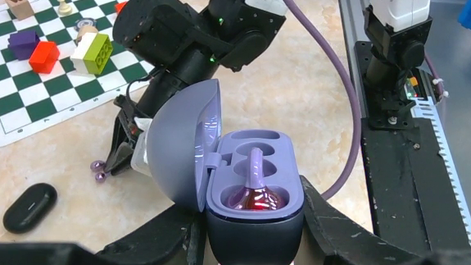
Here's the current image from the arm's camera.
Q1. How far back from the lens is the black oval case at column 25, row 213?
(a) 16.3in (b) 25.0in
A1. a

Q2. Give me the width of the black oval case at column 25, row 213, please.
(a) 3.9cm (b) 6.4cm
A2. a

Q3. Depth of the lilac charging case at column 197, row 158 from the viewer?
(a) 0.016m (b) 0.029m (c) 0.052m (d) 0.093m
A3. d

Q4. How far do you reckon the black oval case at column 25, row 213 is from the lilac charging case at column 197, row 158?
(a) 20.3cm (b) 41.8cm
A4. b

